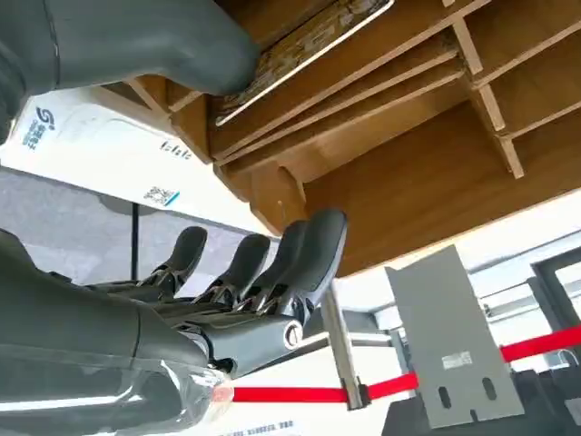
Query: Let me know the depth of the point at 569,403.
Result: 87.9 centimeters
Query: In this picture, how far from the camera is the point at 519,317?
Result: 331.4 centimeters
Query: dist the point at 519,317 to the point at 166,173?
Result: 370.7 centimeters
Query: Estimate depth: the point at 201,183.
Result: 29.2 centimeters
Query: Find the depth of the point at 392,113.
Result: 19.3 centimeters
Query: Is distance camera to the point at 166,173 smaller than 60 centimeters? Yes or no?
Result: yes
